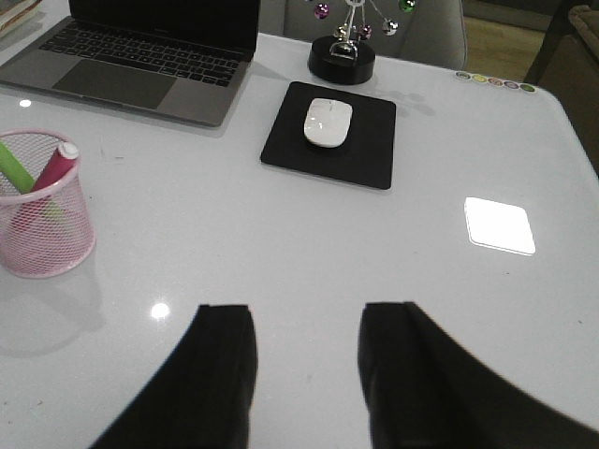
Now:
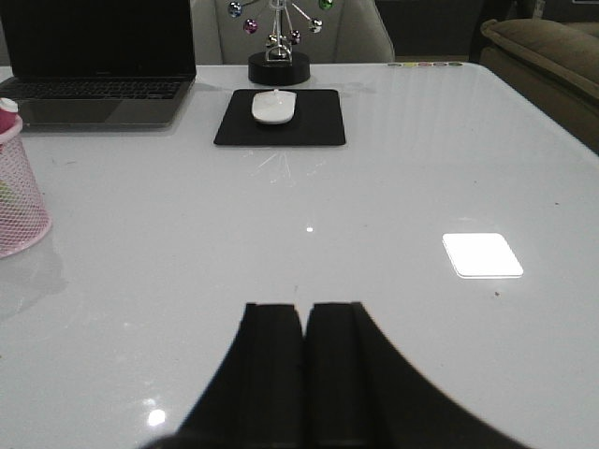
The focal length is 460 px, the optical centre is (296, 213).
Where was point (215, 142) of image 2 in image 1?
[261, 158]
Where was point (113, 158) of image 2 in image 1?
[160, 159]
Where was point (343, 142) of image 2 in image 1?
[388, 186]
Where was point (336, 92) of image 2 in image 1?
[394, 106]
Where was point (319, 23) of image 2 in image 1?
[395, 26]
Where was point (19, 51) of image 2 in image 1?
out of view
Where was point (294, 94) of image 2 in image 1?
[350, 109]
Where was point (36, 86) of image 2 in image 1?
[92, 38]
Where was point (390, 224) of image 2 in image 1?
hidden
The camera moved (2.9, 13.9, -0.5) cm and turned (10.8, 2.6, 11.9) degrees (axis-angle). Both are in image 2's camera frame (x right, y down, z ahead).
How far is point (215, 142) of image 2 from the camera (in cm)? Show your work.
Same point in image 1: (261, 158)
Lens distortion: small
Corrected for the turn = (261, 158) rotated by (-10.8, -2.6, -11.9) degrees = (239, 255)
Shift in y = 255 - 142 = 113 px
Pixels from centre = 255 - 213 = 42 px
Depth = (focal length · move down - pixels from centre · move ahead) / shift = (460 · 13.9 - 42 · (-0.5)) / 113 = (6394 - (-21)) / 113 = 6415 / 113 = 56.8 cm
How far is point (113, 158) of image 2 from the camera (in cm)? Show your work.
Same point in image 1: (160, 159)
Lens distortion: small
Corrected for the turn = (160, 159) rotated by (-10.8, -2.6, -11.9) degrees = (138, 277)
Shift in y = 277 - 158 = 119 px
Pixels from centre = 277 - 213 = 64 px
Depth = (focal length · move down - pixels from centre · move ahead) / shift = (460 · 13.9 - 64 · (-0.5)) / 119 = (6394 - (-32)) / 119 = 6426 / 119 = 54.0 cm
